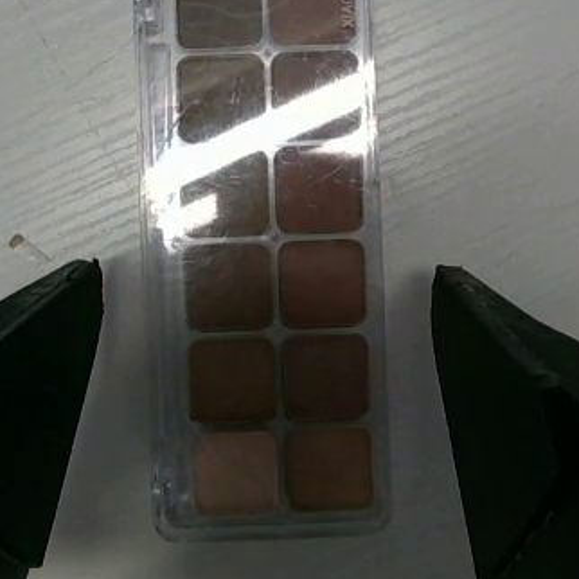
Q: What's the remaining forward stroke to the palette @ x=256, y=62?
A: Roughly 4.4 centimeters
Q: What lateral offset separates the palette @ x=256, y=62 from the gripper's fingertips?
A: 0.2 centimeters to the left
